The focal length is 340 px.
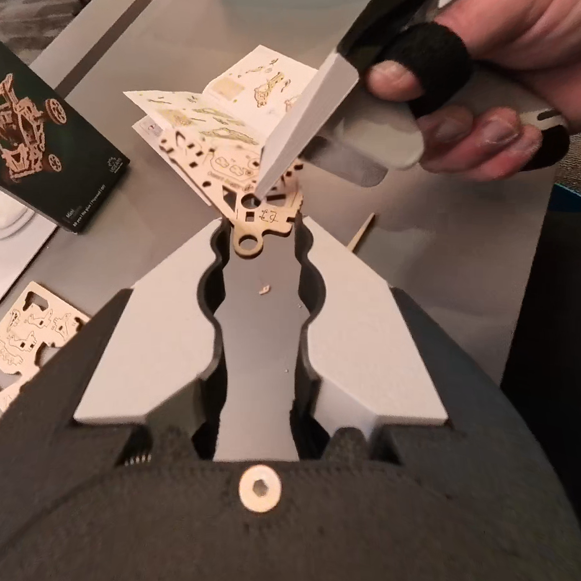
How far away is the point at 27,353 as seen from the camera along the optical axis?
26.9 cm

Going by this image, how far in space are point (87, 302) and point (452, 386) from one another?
29.3 cm

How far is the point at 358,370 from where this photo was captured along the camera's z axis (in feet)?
0.245

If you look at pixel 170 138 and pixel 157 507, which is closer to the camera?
pixel 157 507

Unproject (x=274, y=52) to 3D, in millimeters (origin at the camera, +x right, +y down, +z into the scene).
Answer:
(-18, -260, 339)

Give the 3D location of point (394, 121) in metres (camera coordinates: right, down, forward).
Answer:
(0.045, -0.076, 0.146)

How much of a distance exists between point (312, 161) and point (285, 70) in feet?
0.687

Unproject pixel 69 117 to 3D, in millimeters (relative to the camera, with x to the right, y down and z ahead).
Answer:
(-200, -156, 271)

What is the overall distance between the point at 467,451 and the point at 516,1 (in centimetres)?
15.7

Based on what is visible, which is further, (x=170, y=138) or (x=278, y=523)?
(x=170, y=138)

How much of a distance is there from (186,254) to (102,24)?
0.649m

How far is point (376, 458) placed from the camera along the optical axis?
0.232 feet

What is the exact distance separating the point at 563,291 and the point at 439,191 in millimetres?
90

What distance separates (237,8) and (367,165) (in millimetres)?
381

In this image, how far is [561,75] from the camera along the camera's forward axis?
15.4cm

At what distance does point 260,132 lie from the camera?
29.8 centimetres

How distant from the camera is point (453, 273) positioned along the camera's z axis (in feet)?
0.702

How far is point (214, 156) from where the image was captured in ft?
0.494

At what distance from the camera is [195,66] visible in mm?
374

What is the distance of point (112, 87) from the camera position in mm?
405
